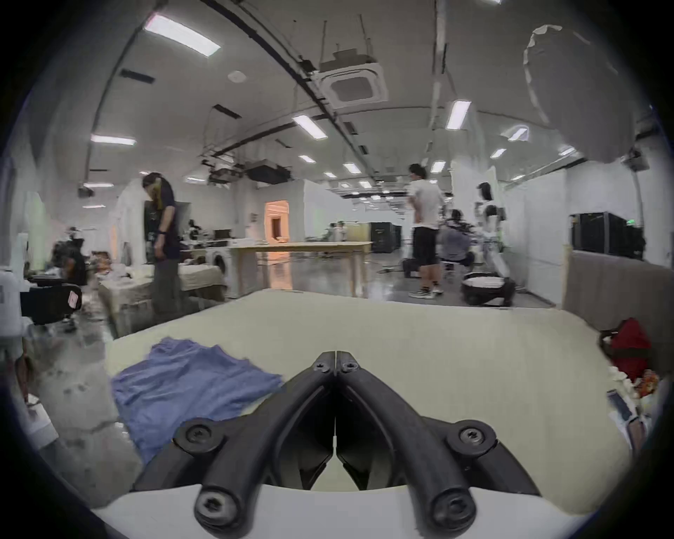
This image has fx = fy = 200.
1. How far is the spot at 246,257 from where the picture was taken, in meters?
I'd estimate 2.676 m.
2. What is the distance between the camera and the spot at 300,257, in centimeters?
Maybe 744.2 cm.
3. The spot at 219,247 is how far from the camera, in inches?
Maybe 98.5 in.
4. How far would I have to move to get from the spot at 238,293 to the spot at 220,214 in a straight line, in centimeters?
My estimate is 564.1 cm.
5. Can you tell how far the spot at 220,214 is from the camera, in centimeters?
I'd say 659.7 cm.
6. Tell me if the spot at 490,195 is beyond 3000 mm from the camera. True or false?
false
